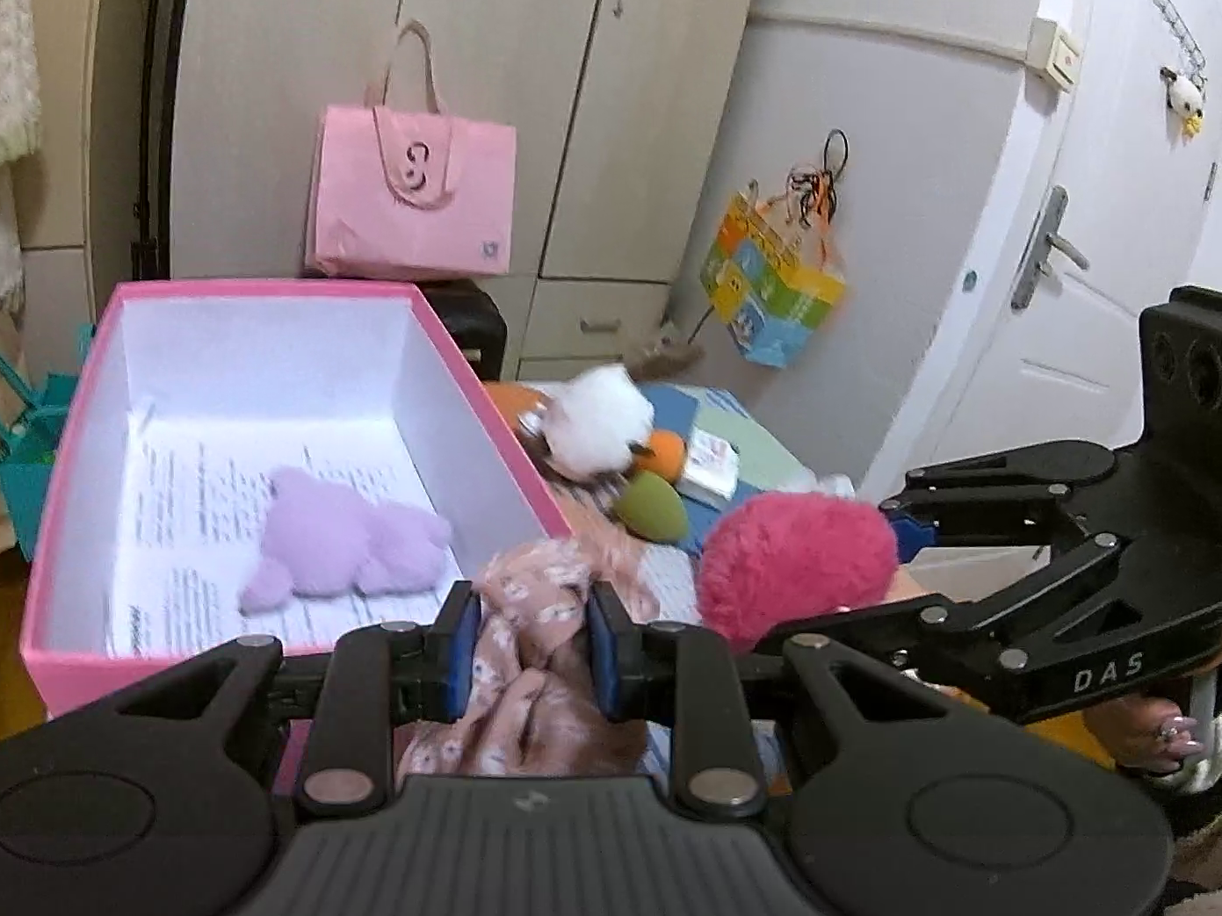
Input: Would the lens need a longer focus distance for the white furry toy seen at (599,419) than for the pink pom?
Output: yes
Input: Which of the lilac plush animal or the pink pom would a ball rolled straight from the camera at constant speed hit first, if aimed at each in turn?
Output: the pink pom
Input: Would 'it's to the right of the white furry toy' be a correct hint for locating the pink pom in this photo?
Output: yes
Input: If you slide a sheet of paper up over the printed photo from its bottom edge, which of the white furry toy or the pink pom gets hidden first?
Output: the pink pom
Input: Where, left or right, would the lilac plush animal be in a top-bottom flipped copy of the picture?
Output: left
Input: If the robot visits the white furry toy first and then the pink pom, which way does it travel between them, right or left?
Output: right
